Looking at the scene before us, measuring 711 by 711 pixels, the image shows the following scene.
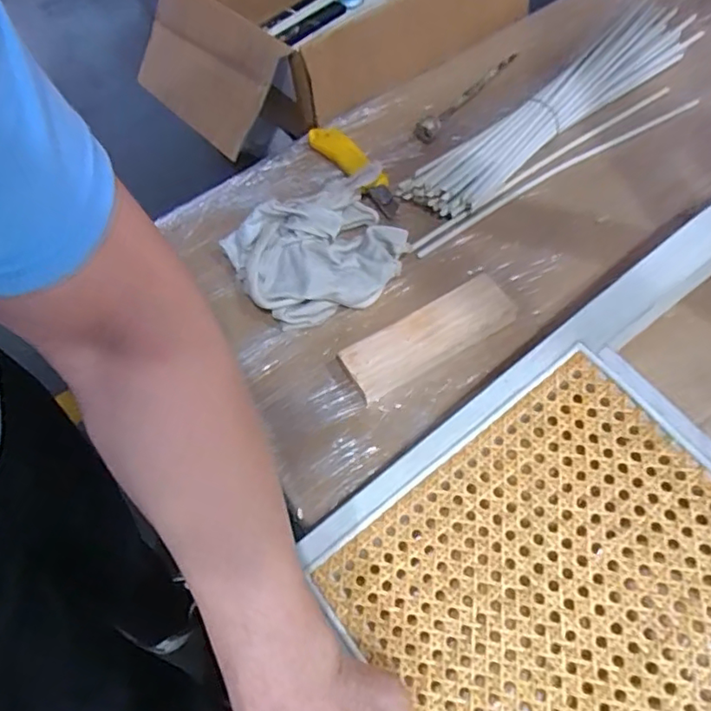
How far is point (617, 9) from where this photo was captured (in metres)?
0.768

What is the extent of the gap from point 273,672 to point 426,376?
0.957ft

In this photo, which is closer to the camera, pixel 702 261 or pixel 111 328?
pixel 111 328

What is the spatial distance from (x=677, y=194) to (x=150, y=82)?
71.4 centimetres

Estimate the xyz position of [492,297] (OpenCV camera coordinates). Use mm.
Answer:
(131, -55, 552)

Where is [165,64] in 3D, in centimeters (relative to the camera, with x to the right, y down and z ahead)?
(-26.8, -41.0, 81.9)

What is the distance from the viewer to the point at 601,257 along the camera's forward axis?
0.592 m

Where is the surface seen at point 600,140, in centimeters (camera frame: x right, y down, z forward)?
(28.0, -24.5, 66.4)

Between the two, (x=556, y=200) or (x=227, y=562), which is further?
(x=556, y=200)

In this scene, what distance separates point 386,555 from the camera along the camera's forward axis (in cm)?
43.5

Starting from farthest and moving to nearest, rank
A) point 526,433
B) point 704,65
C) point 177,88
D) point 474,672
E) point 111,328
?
point 177,88 > point 704,65 > point 526,433 > point 474,672 > point 111,328

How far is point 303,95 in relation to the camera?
2.427 ft

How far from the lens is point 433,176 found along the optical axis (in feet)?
2.014

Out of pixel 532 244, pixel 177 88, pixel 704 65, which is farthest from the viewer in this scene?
pixel 177 88

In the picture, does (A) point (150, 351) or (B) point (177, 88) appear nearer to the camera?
(A) point (150, 351)

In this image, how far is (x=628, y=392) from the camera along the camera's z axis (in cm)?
44.2

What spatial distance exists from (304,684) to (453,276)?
0.412 metres

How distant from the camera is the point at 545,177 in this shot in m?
0.648

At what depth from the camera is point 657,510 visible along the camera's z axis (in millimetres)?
406

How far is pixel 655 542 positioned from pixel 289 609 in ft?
0.839

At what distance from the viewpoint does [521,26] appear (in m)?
0.815

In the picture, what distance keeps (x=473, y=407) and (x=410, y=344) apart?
95 mm

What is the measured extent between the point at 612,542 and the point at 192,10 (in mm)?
814
